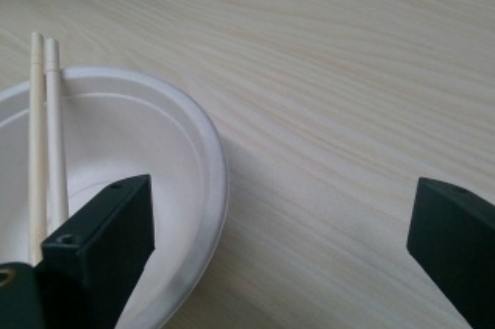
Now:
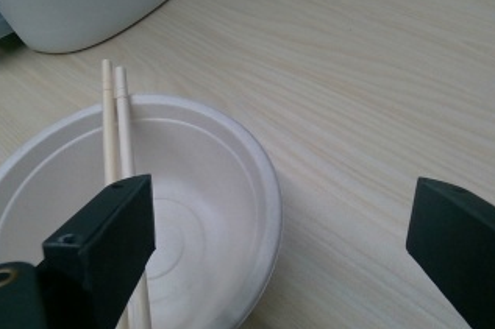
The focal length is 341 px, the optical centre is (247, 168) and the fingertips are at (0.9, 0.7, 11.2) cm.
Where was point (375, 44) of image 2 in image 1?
[339, 6]
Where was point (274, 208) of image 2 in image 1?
[217, 179]
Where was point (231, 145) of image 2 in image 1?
[174, 115]
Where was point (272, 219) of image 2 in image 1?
[216, 189]
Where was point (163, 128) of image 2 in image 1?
[103, 103]
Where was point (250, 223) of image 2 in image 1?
[196, 196]
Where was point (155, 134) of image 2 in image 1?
[94, 111]
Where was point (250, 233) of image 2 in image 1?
[195, 206]
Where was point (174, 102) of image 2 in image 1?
[114, 73]
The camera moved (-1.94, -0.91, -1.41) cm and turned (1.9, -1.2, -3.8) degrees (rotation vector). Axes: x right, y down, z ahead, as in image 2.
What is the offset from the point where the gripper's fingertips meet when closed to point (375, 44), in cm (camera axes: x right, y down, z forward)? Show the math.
Match in image 1: (339, 6)
Lens distortion: small
Without the rotation = (339, 6) rotated by (-1.9, 1.2, 3.8) degrees = (355, 25)
Parallax in x = 355 − 375 = -20 px
Pixels from centre = 355 − 247 = 108 px
Depth = (focal length × move right − pixels from centre × move ahead) / parallax = (341 × (-1.94) − 108 × (-1.41)) / (-20) = (-661.54 − (-152.28)) / (-20) = -509.26 / (-20) = 25.5 cm
Right of the camera = (x − centre x) × depth / focal length = (375 − 247) × 25.5 / 341 = 9.6 cm
Down from the camera = (y − centre y) × depth / focal length = (44 − 168) × 25.5 / 341 = -9.3 cm
From the fingertips = (right, down, depth) − fingertips = (9.6, -9.3, 25.5) − (0.9, 0.7, 11.2) = (8.7, -10.0, 14.3) cm
Is that point where the fingertips would close? no
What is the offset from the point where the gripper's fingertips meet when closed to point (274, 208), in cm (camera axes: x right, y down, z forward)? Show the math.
Match in image 1: (217, 179)
Lens distortion: small
Without the rotation = (217, 179) rotated by (-1.9, 1.2, 3.8) degrees = (223, 189)
Parallax in x = 223 − 274 = -51 px
Pixels from centre = 223 − 247 = -24 px
Depth = (focal length × move right − pixels from centre × move ahead) / parallax = (341 × (-1.94) − (-24) × (-1.41)) / (-51) = (-661.54 − 33.84) / (-51) = -695.38 / (-51) = 13.6 cm
Right of the camera = (x − centre x) × depth / focal length = (274 − 247) × 13.6 / 341 = 1.1 cm
Down from the camera = (y − centre y) × depth / focal length = (208 − 168) × 13.6 / 341 = 1.6 cm
From the fingertips = (right, down, depth) − fingertips = (1.1, 1.6, 13.6) − (0.9, 0.7, 11.2) = (0.2, 0.9, 2.4) cm
Is that point where the fingertips would close? no
